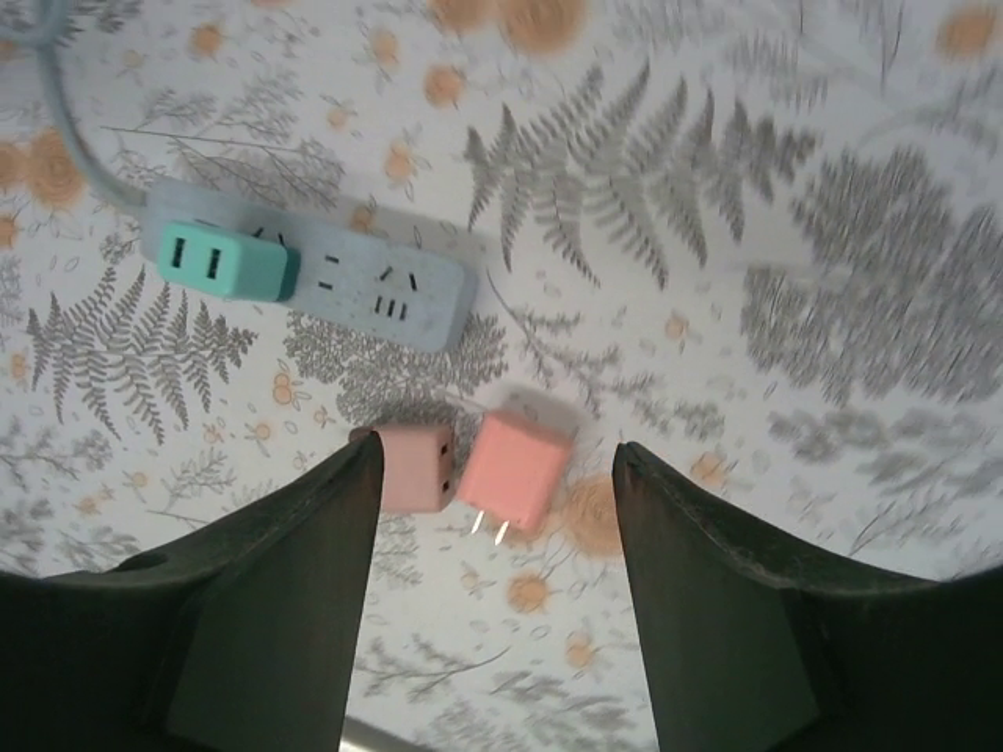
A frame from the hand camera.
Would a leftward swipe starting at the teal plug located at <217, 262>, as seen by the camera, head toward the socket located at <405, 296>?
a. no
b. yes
a
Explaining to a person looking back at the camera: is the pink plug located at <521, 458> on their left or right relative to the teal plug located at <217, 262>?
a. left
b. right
a
